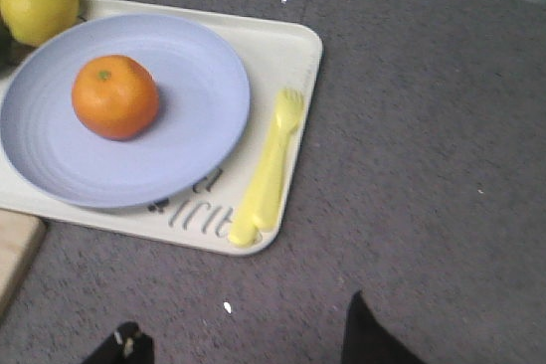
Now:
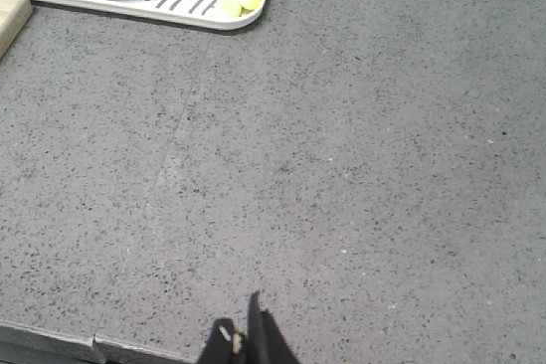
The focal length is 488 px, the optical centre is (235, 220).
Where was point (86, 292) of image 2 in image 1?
out of view
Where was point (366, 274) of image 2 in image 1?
out of view
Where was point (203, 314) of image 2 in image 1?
out of view
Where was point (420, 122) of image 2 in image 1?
out of view
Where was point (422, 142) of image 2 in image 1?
out of view
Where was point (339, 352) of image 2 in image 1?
out of view
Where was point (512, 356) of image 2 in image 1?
out of view
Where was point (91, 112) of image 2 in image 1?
out of view
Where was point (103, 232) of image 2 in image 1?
out of view
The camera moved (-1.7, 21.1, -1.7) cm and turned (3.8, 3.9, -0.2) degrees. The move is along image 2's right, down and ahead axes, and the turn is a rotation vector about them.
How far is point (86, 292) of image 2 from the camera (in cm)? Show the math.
In image 1: out of view, so can't triangulate
Depth by eye: about 29.0 cm
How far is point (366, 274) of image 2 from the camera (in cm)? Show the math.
In image 1: out of view, so can't triangulate
Depth by eye: about 30.1 cm
